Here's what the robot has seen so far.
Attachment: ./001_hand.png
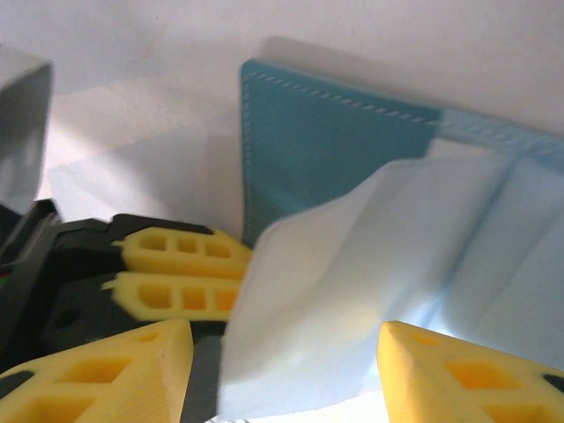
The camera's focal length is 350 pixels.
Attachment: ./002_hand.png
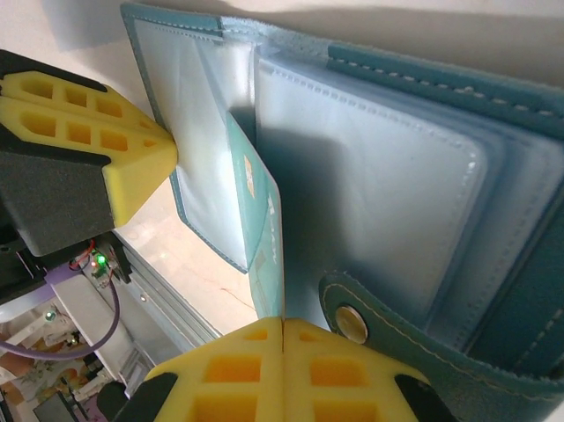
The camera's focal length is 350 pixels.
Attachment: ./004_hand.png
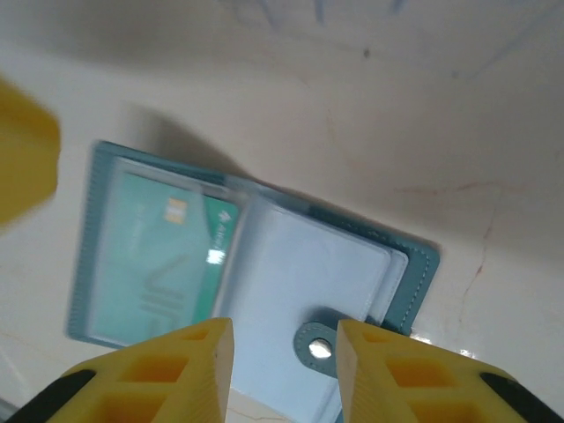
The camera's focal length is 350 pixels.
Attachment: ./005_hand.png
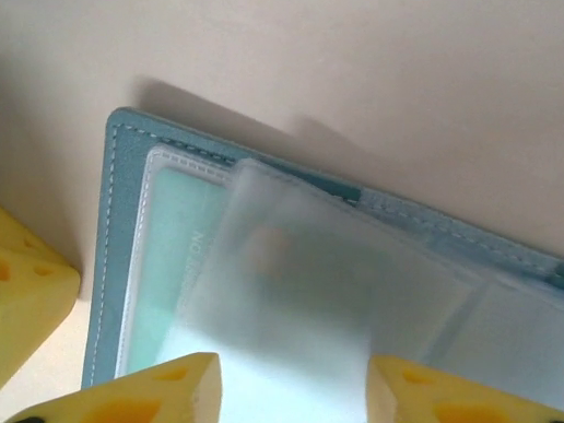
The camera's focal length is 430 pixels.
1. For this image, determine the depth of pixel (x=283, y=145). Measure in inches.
4 inches
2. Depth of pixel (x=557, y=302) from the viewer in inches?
3 inches
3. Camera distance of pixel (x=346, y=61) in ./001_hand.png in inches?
4 inches
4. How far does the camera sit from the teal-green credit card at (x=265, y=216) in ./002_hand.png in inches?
4 inches
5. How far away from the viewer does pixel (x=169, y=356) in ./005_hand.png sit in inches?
5 inches
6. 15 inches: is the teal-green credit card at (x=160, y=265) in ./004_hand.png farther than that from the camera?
No
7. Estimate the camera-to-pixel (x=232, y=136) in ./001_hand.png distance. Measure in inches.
5 inches
